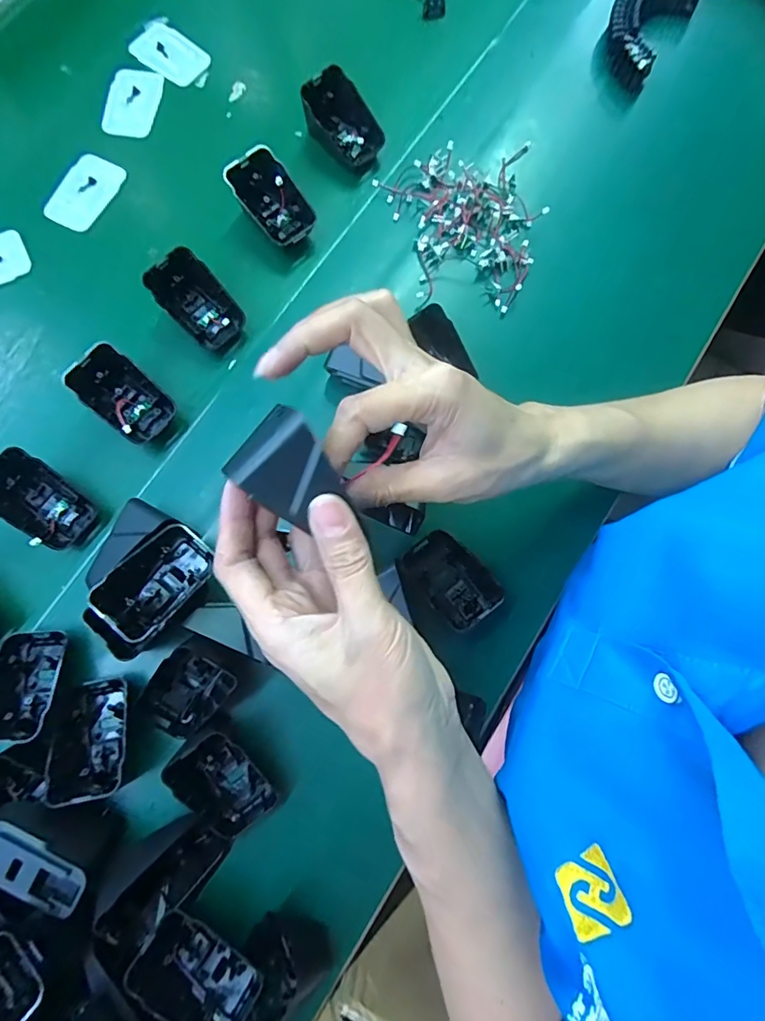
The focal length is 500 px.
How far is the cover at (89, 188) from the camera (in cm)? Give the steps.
Edges: (107, 160), (61, 226)
Real size ≈ 6.8 cm
Size in pixels = sqrt((107 - 61)^2 + (226 - 160)^2) = 80 px
Depth = focal length * real size / size in pixels = 500 * 6.8 / 80 = 42.5 cm
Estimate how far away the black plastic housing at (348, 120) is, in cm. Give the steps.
Edges: (310, 79), (368, 171)
Real size ≈ 9.0 cm
Size in pixels = sqrt((368 - 310)^2 + (171 - 79)^2) = 109 px
Depth = focal length * real size / size in pixels = 500 * 9.0 / 109 = 41.3 cm
